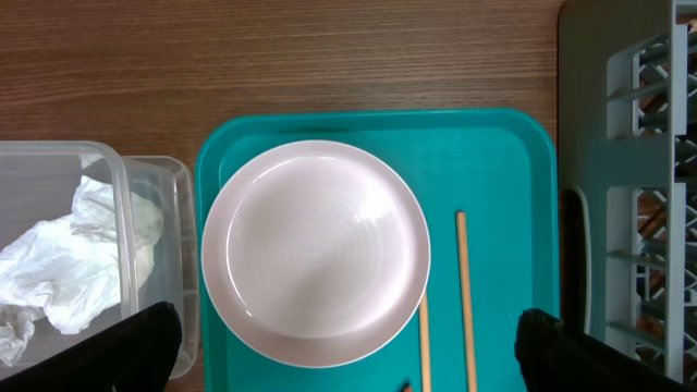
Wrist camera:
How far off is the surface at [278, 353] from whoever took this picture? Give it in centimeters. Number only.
29.0
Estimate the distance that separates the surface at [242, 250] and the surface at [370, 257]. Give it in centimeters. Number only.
11.0
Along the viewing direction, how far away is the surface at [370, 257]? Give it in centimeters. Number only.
30.4
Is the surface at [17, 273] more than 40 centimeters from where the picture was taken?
nope
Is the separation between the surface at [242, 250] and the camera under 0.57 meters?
yep
